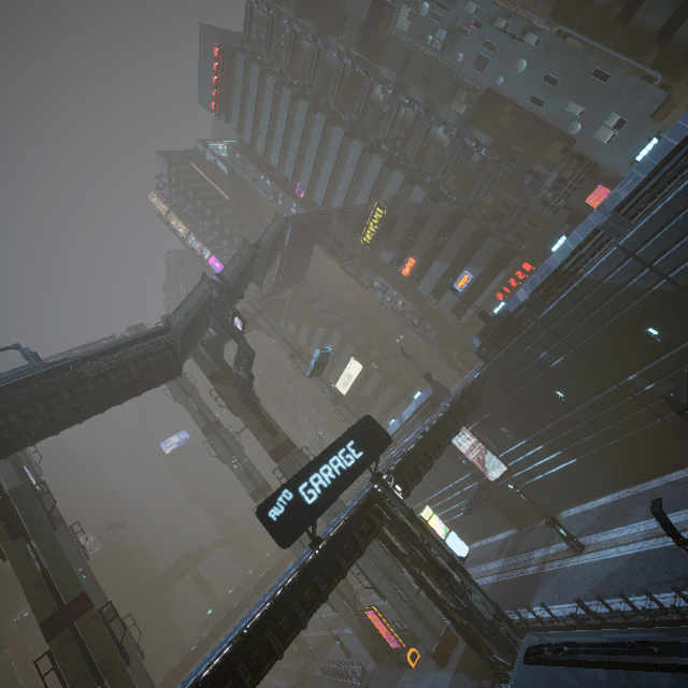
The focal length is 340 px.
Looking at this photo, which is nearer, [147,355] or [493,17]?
[147,355]

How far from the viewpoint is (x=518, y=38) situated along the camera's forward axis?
2467cm

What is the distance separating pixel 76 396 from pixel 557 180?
40559 millimetres

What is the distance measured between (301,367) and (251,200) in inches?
1517

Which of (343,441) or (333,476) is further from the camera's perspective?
(343,441)

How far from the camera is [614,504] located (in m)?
23.0

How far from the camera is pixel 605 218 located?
18969 millimetres

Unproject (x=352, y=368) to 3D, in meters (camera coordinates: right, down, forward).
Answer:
(1.27, 3.82, 54.34)

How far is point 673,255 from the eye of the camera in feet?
56.4

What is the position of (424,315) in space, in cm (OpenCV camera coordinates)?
(971, -345, 4172)

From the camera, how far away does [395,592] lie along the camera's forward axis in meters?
25.1

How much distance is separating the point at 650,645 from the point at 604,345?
54.5ft

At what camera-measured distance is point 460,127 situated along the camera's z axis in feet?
107

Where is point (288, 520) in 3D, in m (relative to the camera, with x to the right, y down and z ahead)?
(-2.31, 7.37, 14.34)

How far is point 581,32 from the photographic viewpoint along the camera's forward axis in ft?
86.6

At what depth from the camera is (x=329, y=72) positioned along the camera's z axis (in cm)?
3909

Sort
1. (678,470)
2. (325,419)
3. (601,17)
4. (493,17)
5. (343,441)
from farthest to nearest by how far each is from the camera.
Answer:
(325,419) > (493,17) > (601,17) > (678,470) > (343,441)

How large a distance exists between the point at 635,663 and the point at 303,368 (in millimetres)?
42381

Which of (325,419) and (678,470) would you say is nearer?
(678,470)

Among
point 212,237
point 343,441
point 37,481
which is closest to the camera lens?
point 343,441

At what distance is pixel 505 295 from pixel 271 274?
39679mm

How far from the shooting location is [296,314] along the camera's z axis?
5966 cm

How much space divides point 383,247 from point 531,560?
32.5 metres
